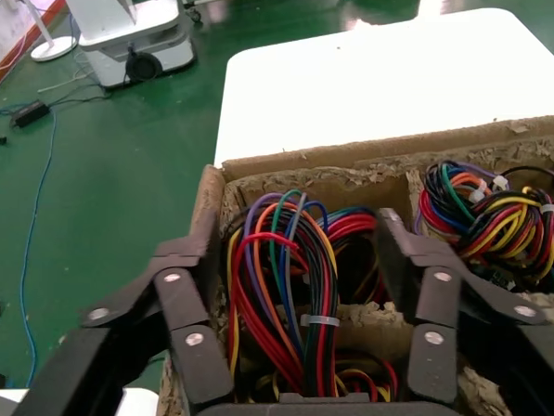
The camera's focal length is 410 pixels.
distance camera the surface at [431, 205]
The distance from the camera to the surface at [431, 205] is 17.2 cm.

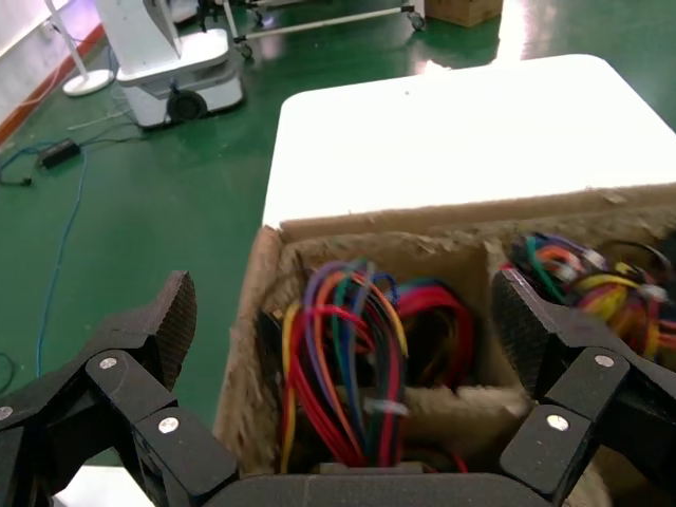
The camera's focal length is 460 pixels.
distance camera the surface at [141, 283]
The distance from the camera to the surface at [141, 283] is 166.3 cm.

